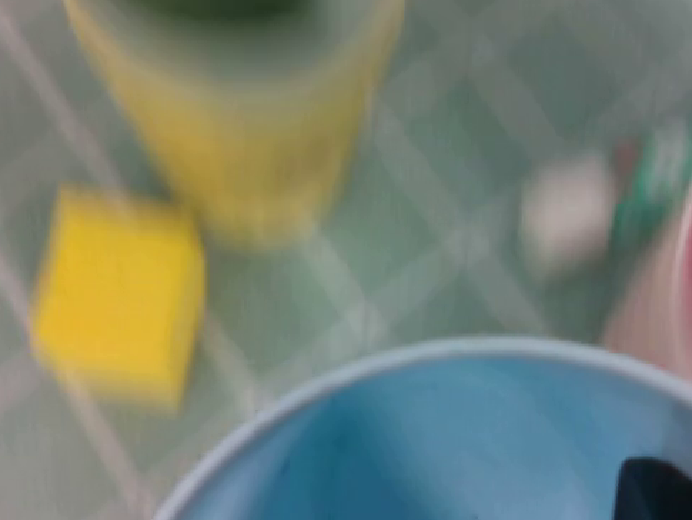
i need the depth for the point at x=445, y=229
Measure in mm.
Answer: Approximately 293 mm
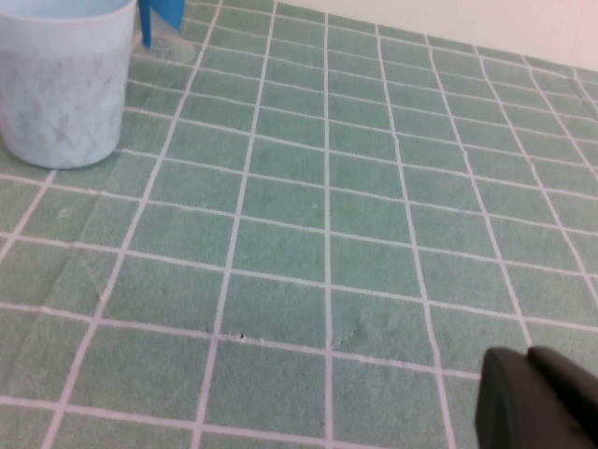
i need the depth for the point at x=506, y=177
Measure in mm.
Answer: Approximately 386 mm
